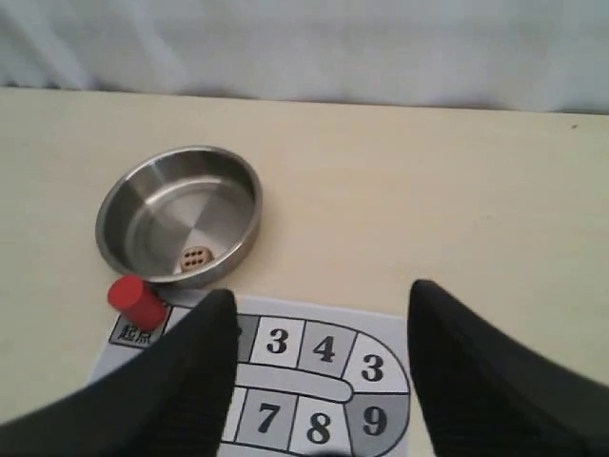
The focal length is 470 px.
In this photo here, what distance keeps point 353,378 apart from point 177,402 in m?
0.363

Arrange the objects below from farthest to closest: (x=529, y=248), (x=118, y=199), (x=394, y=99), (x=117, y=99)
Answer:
(x=117, y=99), (x=394, y=99), (x=118, y=199), (x=529, y=248)

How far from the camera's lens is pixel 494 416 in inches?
2.74

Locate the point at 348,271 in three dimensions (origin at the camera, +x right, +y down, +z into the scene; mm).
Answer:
(46, 63, 474)

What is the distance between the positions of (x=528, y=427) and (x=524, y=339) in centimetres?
40.1

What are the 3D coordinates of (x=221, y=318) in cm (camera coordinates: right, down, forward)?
(-1.8, 2.4, 10.2)

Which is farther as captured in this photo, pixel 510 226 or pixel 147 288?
pixel 510 226

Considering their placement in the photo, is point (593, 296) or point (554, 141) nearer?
point (593, 296)

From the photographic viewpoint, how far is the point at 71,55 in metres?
0.674

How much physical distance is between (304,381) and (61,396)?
0.228m

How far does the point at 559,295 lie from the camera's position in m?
0.432

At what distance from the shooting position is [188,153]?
1.805 ft

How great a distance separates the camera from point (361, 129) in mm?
595

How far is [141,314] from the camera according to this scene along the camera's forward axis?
0.440 metres

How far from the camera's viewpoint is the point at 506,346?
3.26 inches

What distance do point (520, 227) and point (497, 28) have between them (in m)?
0.211

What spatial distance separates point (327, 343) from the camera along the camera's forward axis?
43.3cm

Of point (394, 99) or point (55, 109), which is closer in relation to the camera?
point (394, 99)

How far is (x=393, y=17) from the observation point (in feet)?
1.691

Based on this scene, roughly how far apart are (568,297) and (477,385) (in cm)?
41.6

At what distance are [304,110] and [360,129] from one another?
0.083 meters

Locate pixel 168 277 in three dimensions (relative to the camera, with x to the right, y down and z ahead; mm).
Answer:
(-128, 65, 448)

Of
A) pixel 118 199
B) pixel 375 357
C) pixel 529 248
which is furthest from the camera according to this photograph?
pixel 118 199
